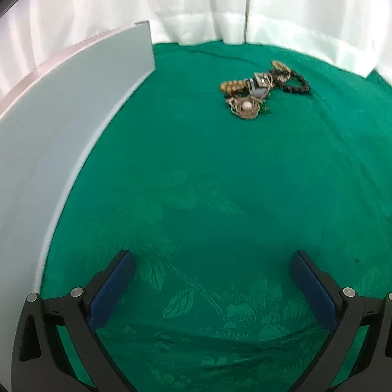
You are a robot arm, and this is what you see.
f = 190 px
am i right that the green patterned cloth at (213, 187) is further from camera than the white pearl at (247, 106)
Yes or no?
No.

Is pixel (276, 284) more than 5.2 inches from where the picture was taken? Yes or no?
No.

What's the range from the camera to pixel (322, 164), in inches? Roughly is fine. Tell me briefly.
The camera is separated from pixel (322, 164) by 6 inches.

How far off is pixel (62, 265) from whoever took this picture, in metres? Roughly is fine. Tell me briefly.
Looking through the camera, pixel (62, 265) is about 0.11 metres away.

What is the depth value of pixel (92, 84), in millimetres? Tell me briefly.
Along the camera's viewing axis, pixel (92, 84) is 145 millimetres out.

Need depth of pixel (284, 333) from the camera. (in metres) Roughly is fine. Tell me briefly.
Measured from the camera, pixel (284, 333) is 0.08 metres away.

